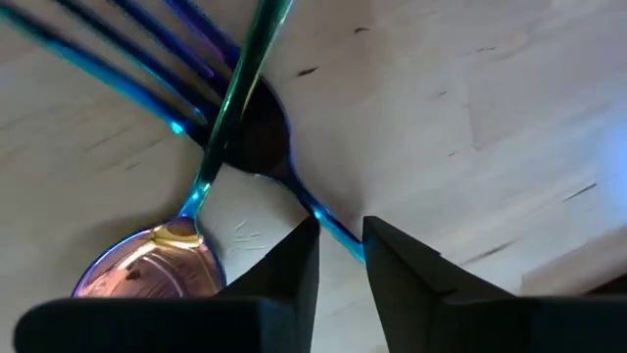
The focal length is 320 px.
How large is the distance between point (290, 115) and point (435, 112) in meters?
0.043

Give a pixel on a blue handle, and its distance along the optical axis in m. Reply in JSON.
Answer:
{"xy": [318, 212], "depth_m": 0.102}

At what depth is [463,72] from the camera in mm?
88

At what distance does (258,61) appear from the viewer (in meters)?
0.072

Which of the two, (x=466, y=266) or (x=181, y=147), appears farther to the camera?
(x=466, y=266)

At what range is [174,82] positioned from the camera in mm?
72

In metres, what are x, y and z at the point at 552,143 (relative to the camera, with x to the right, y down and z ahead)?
(0.084, -0.012, 0.112)

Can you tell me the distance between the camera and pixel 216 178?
0.087 metres

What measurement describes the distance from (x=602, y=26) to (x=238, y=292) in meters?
0.120

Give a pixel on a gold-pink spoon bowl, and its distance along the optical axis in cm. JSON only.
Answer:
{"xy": [147, 270], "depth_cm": 9.2}

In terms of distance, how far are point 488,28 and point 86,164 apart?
106 millimetres

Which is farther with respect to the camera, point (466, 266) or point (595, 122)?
point (466, 266)

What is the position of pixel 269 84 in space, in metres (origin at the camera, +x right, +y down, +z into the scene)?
(-0.011, -0.022, 0.077)

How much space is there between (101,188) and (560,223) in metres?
0.176

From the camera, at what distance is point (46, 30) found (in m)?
0.061

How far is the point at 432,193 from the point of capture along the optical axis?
11.1 centimetres

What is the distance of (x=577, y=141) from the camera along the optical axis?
0.114 m

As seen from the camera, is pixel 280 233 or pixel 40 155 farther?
pixel 280 233

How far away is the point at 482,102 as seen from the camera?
0.095 meters
